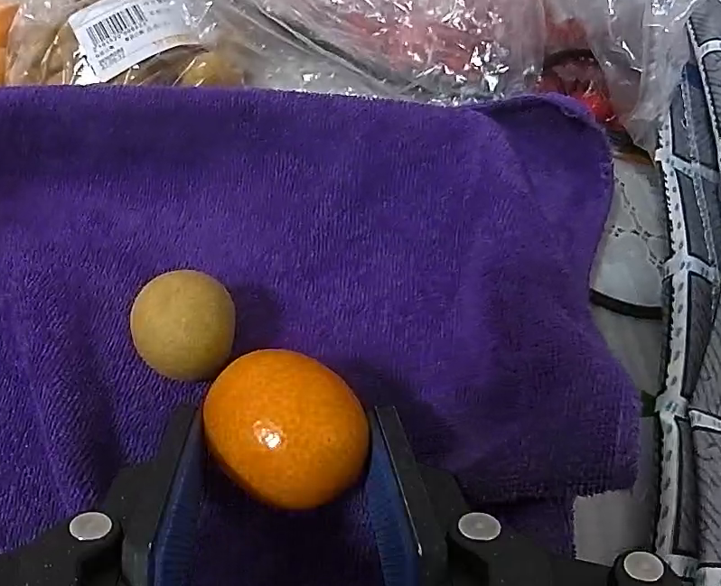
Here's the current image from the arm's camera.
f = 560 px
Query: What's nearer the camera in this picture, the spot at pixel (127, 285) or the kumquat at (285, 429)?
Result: It looks like the kumquat at (285, 429) is nearer.
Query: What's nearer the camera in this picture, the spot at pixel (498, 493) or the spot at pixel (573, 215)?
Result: It looks like the spot at pixel (498, 493) is nearer.
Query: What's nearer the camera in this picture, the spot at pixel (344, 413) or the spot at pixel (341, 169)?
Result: It looks like the spot at pixel (344, 413) is nearer.
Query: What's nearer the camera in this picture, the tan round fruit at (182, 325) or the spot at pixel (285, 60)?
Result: It looks like the tan round fruit at (182, 325) is nearer.
